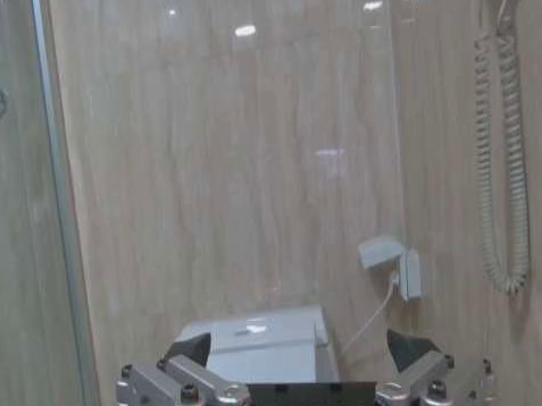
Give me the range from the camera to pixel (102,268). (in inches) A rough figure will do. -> 48
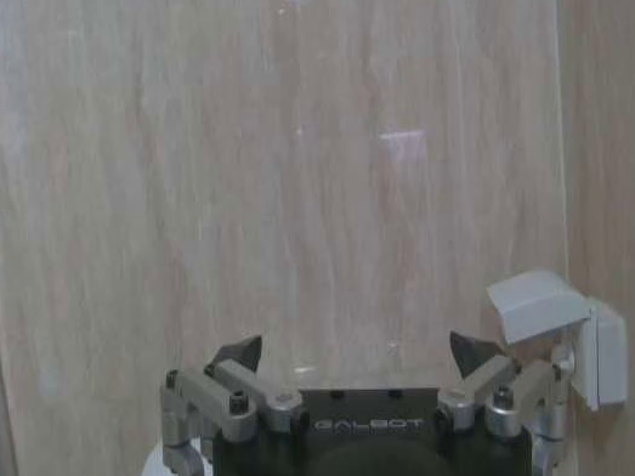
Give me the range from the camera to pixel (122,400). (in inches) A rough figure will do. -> 30
